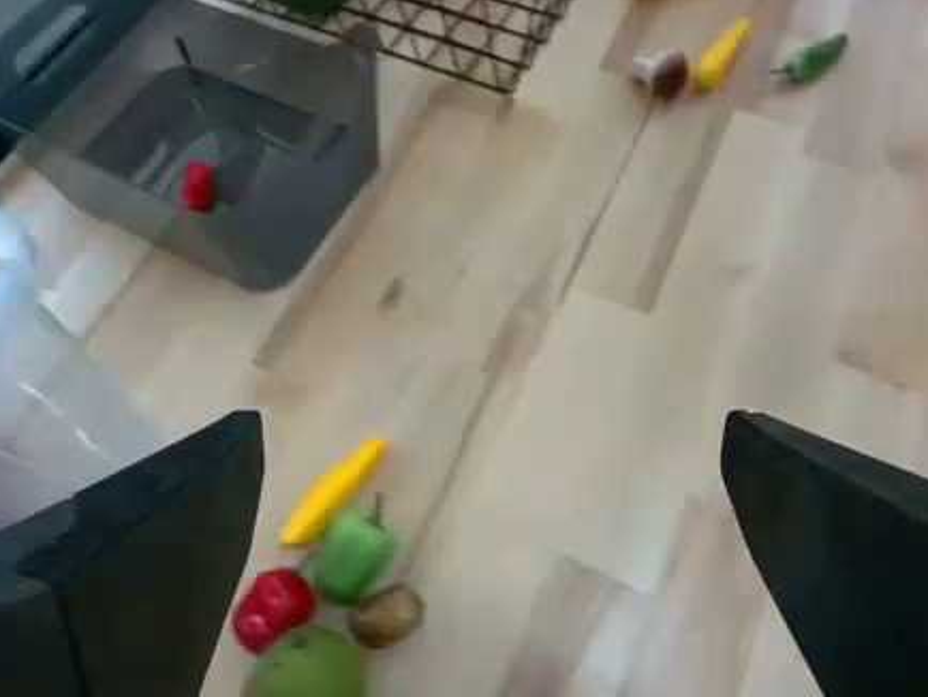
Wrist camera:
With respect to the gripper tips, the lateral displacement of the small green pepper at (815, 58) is 218 mm to the right.
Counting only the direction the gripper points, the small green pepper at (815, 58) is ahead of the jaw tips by 346 mm.
